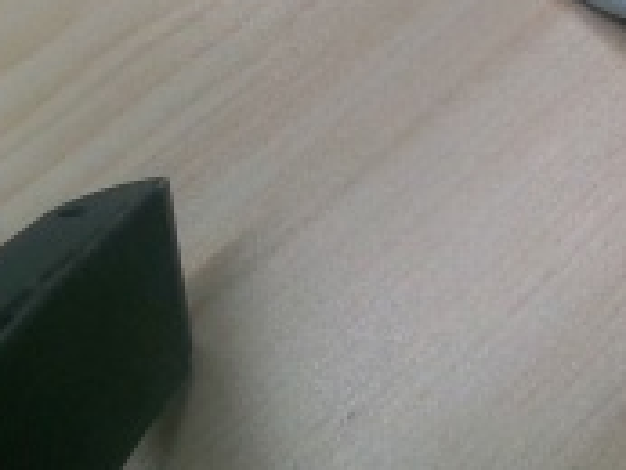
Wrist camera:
<question>I wonder if point <255, 19> is further away from the camera than point <186, 370>. True or false?</question>
<answer>true</answer>
<question>Point <356, 229> is how far from the camera? Tell me briefly.</question>
<answer>Around 10.3 centimeters.</answer>
<question>What distance is point <501, 146> from the camera at? Answer in a sentence.</question>
<answer>It's about 10.4 centimeters away.</answer>
<question>Please estimate how far point <255, 19> lies from point <501, 146>. Tell me briefly.</question>
<answer>Approximately 4.3 centimeters.</answer>
<question>From this vantage point, how far off is point <551, 215>? Tell me briefly.</question>
<answer>Roughly 9.9 centimeters from the viewpoint.</answer>
<question>Is point <291, 341> less than 20 centimeters from the camera? True or false?</question>
<answer>true</answer>
<question>I'd like the distance from the camera to point <320, 247>. Tell me briefly.</question>
<answer>About 10.4 centimeters from the camera.</answer>
